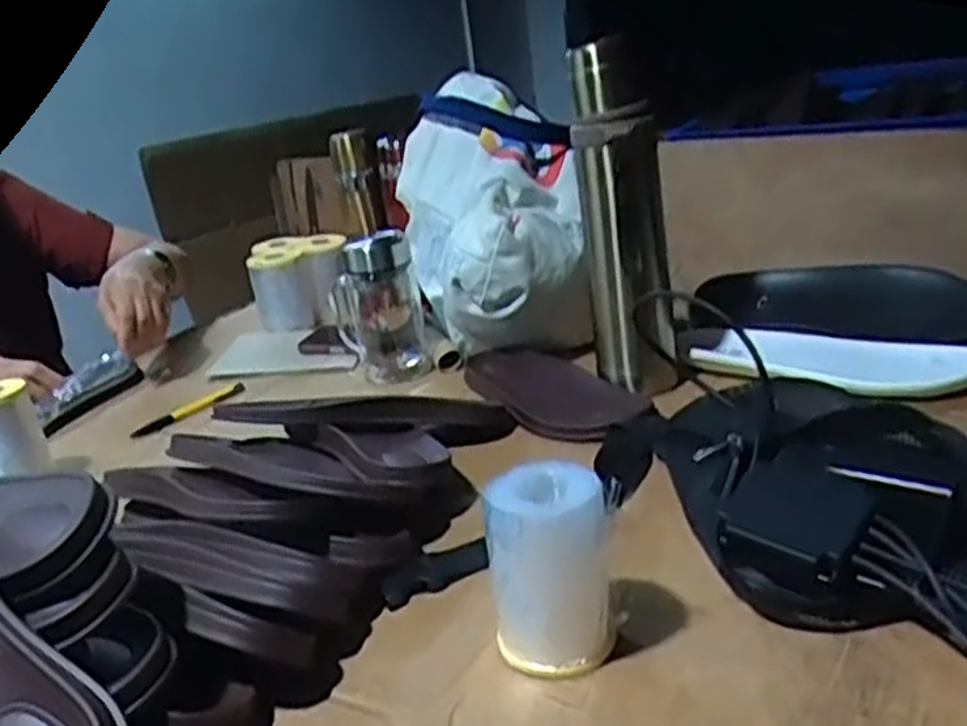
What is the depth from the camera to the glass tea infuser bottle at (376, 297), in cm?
101.7
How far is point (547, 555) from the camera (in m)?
0.485
